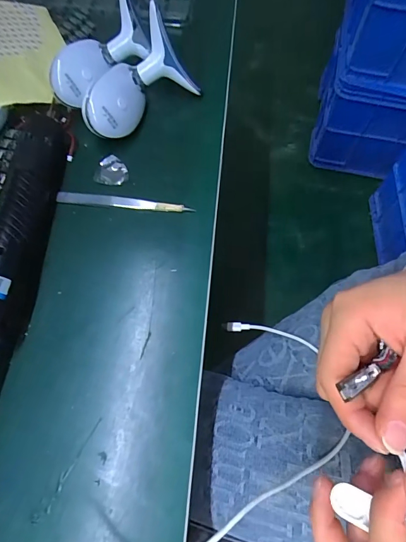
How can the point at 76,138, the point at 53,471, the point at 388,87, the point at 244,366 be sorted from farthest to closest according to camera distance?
the point at 388,87
the point at 244,366
the point at 76,138
the point at 53,471

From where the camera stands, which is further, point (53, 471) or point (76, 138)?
point (76, 138)

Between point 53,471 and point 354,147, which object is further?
point 354,147

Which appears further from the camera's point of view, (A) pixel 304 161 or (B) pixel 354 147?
(A) pixel 304 161

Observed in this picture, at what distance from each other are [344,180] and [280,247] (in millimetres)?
335

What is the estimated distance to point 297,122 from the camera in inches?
51.75

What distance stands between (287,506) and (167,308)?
0.19 meters

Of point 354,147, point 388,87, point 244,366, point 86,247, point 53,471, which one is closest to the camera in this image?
point 53,471

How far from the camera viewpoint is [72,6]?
0.41m

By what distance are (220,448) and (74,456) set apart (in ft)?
0.41

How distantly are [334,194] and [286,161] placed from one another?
206 mm

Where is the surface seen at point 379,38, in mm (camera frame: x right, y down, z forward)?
(408, -538, 811)

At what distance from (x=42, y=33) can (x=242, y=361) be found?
1.356ft

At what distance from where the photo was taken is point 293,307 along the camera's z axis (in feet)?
4.24

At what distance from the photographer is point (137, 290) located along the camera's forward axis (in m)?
0.29

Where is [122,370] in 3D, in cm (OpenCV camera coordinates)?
(-6.0, 7.5, 26.6)

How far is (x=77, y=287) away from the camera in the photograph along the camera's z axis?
0.29 metres

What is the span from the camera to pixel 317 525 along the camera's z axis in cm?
20.2

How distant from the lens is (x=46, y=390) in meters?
0.26

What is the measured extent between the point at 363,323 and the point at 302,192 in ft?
3.52

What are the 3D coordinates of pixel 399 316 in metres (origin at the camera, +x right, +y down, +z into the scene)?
(0.110, 0.025, 0.197)

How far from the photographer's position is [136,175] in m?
0.33

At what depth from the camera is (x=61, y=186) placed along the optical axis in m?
0.32
